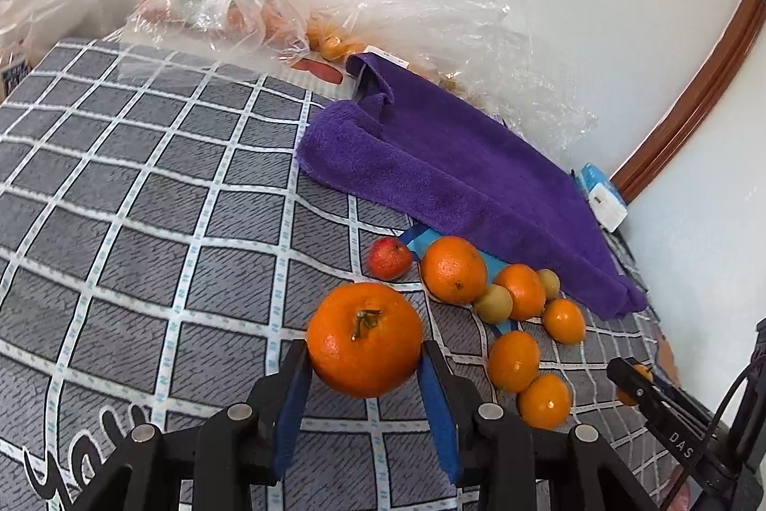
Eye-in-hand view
By true physical size, the smaller of the small red fruit located at column 388, row 258 and the large orange mandarin located at column 364, row 334 is the small red fruit.
The answer for where the purple towel located at column 514, row 215 is vertically in the image relative to the large orange mandarin located at column 364, row 334 is up.
With respect to the purple towel located at column 514, row 215, the large orange mandarin located at column 364, row 334 is positioned to the left in the frame.
Moving the small red fruit located at column 388, row 258 over to the purple towel located at column 514, row 215 requires a horizontal shift in the frame to the right.
